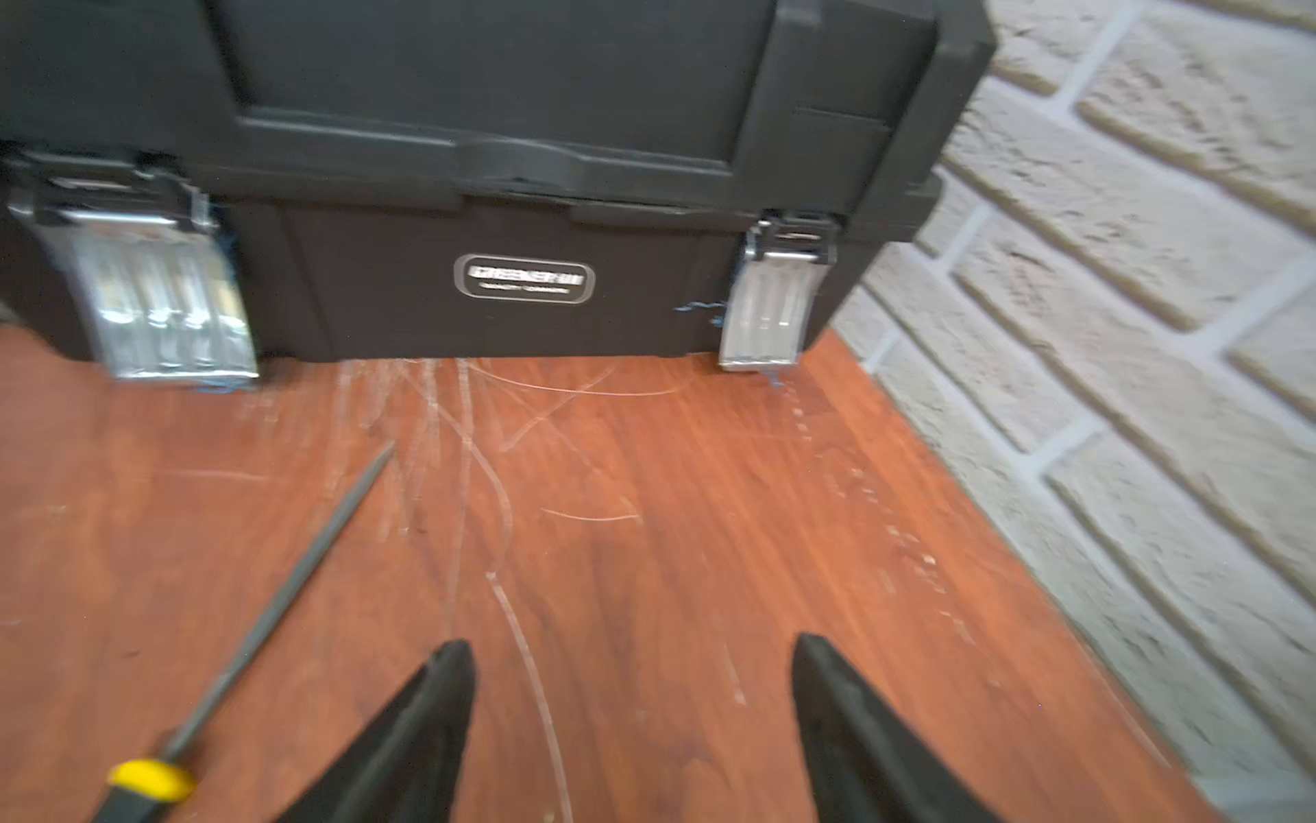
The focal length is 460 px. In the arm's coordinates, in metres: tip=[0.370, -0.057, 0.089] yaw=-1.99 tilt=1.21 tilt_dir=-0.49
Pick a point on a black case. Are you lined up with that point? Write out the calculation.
Black case: pixel (391, 135)
Where the gripper would land if lowered straight down: (590, 741)
Error right in the image: about -0.092 m
Error up in the image: about 0.140 m
Image right, in the arm's axes = (cos(yaw), sin(yaw)) = (cos(-1.99), sin(-1.99)) = (-0.407, -0.913)
Image up, in the arm's axes = (-sin(yaw), cos(yaw)) = (0.913, -0.407)
Move = error right * image right + error up * image up = -0.092 * (-0.407, -0.913) + 0.140 * (0.913, -0.407) = (0.165, 0.027) m
Goal = tip + move = (0.370, -0.057) + (0.165, 0.027) = (0.535, -0.030) m
Distance to move = sqrt(0.165^2 + 0.027^2) = 0.167 m
Lined up (within 0.02 m)? 0.167 >= 0.02, so no
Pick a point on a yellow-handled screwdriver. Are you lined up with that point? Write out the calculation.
Yellow-handled screwdriver: pixel (153, 784)
Where the gripper would land if lowered straight down: (590, 741)
Error right in the image: about -0.115 m
Error up in the image: about -0.015 m
Image right, in the arm's axes = (cos(yaw), sin(yaw)) = (cos(-1.99), sin(-1.99)) = (-0.407, -0.913)
Image up, in the arm's axes = (-sin(yaw), cos(yaw)) = (0.913, -0.407)
Move = error right * image right + error up * image up = -0.115 * (-0.407, -0.913) + (-0.015) * (0.913, -0.407) = (0.033, 0.111) m
Goal = tip + move = (0.370, -0.057) + (0.033, 0.111) = (0.403, 0.054) m
Distance to move = sqrt(0.033^2 + 0.111^2) = 0.116 m
Lined up (within 0.02 m)? 0.116 >= 0.02, so no
